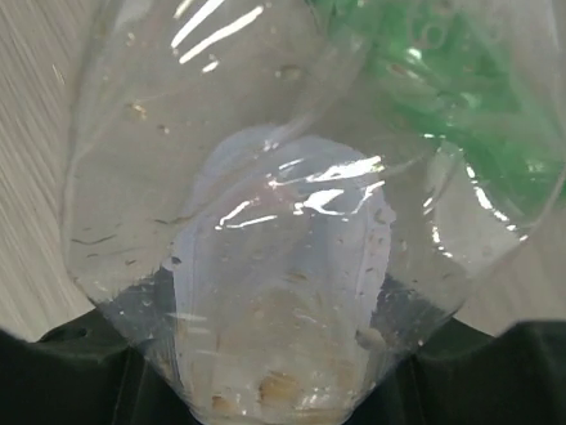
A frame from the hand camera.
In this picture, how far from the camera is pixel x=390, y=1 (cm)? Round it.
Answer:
around 27 cm
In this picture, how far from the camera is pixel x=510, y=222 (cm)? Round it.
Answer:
around 28 cm
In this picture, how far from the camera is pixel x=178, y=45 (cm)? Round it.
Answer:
around 26 cm
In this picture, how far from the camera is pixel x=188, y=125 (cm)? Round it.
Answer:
around 26 cm
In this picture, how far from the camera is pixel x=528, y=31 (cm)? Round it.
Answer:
around 28 cm
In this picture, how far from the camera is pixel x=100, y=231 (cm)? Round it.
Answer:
around 26 cm
